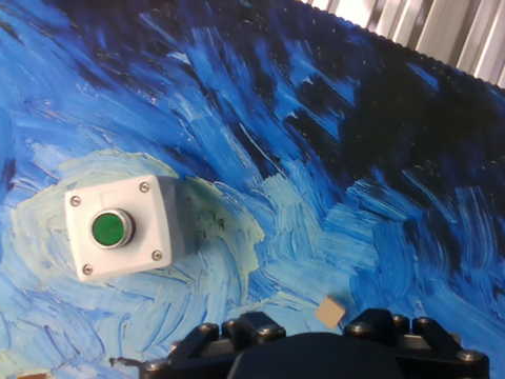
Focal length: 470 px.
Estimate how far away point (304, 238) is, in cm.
41.0
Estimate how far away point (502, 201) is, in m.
0.410
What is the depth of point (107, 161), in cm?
41.4
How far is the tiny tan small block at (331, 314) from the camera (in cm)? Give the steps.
Actual size ≈ 2.1 cm
Edges: (319, 304), (339, 320)
Size in the image = √((339 − 319)² + (320 − 304)²) = 26 px
Distance from the camera = focal length × actual size ÷ size in the image = 470 × 2.1 ÷ 26 = 38.0 cm
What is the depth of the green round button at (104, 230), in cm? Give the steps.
Actual size ≈ 2.2 cm
Edges: (92, 230), (124, 230)
Size in the image = 124 − 92 = 32 px
Distance from the camera = focal length × actual size ÷ size in the image = 470 × 2.2 ÷ 32 = 32.3 cm
